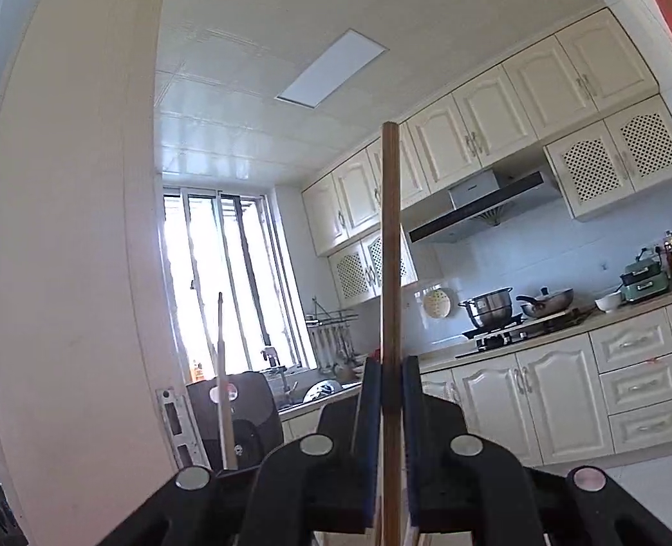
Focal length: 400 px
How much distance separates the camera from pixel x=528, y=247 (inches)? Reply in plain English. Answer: Along the camera's viewing axis, pixel x=528, y=247 is 87.0 in out.
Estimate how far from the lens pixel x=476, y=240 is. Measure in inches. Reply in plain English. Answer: Looking through the camera, pixel x=476, y=240 is about 97.2 in away.
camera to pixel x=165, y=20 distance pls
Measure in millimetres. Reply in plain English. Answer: The range from the camera to pixel x=165, y=20 is 1238 mm.
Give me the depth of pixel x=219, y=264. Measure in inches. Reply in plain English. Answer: Pixel x=219, y=264 appears at a camera distance of 104.6 in.
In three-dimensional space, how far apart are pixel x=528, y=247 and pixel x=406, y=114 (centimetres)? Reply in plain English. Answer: distance from pixel x=528, y=247 to pixel x=406, y=114 is roughly 115.4 cm
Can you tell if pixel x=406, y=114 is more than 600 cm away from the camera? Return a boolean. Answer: False
